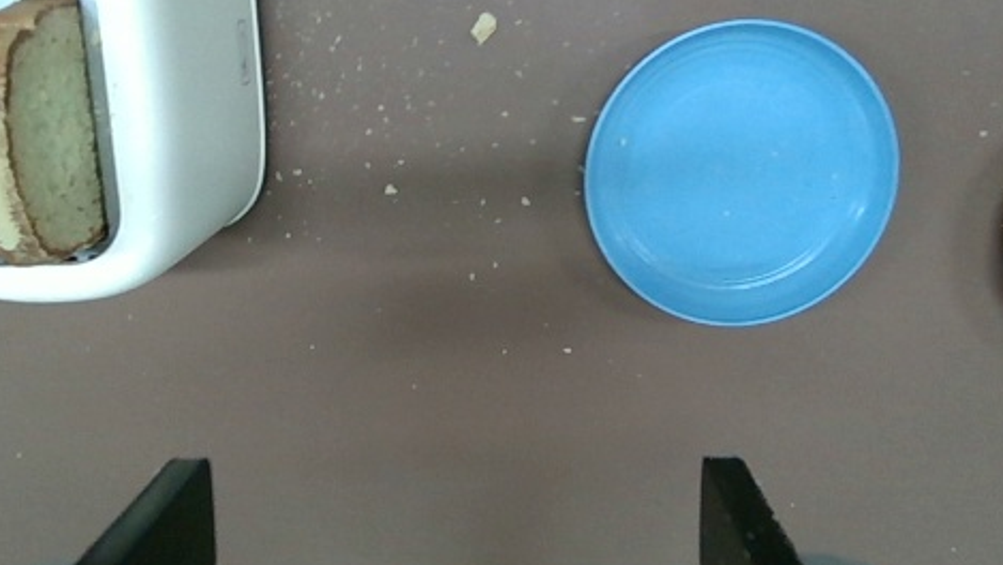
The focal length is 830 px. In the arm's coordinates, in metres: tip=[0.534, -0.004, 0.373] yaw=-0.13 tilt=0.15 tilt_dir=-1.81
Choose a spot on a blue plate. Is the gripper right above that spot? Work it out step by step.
Blue plate: pixel (745, 150)
Spot straight below the gripper: (504, 116)
Error right in the picture ≈ 0.156 m
Error up in the picture ≈ -0.026 m
Picture right, in the arm's axes = (cos(yaw), sin(yaw)) = (cos(-0.13), sin(-0.13)) = (0.992, -0.130)
Picture up, in the arm's axes = (-sin(yaw), cos(yaw)) = (0.130, 0.992)
Move = error right * picture right + error up * picture up = 0.156 * (0.992, -0.130) + (-0.026) * (0.130, 0.992) = (0.151, -0.046) m
Target = tip + move = (0.534, -0.004) + (0.151, -0.046) = (0.685, -0.050) m
Distance to move = sqrt(0.151^2 + (-0.046)^2) = 0.158 m
Lined up (within 0.02 m)? 0.158 >= 0.02, so no
